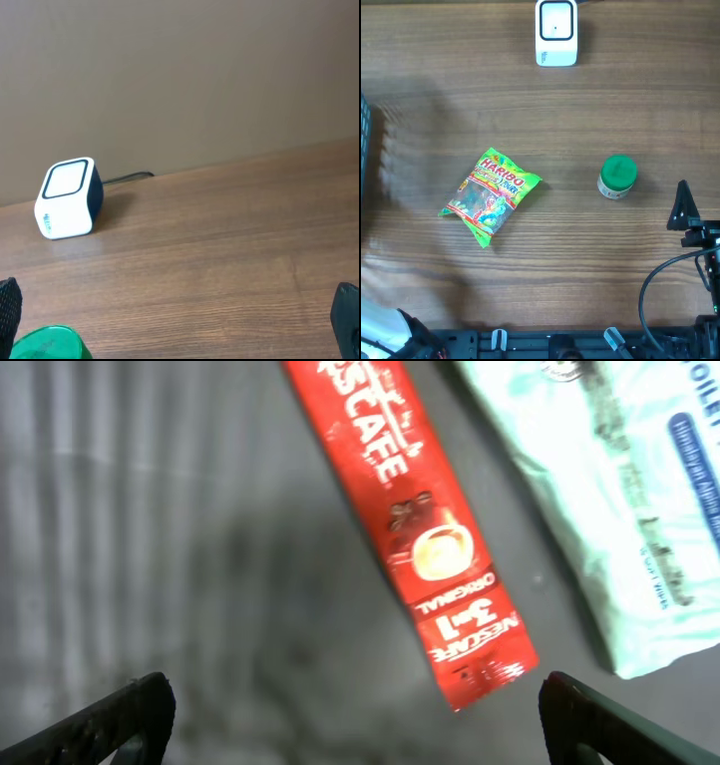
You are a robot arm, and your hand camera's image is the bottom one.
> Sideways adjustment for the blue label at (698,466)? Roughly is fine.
Right 3 inches.
